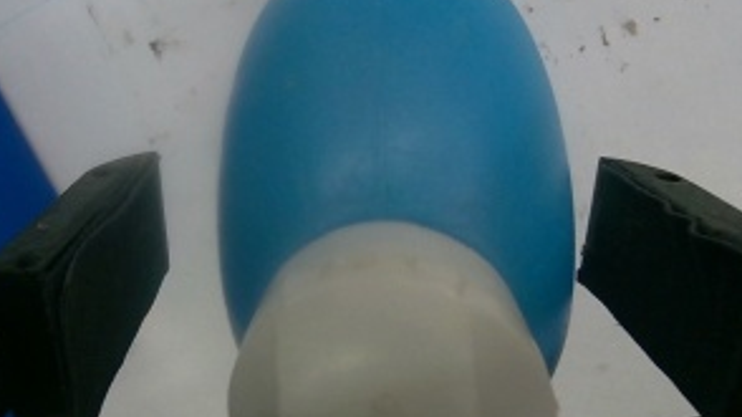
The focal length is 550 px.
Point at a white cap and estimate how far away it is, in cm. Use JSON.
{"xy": [394, 362], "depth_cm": 4.1}
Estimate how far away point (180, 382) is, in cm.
28.5
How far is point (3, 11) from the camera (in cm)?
24.5
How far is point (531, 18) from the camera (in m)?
0.218
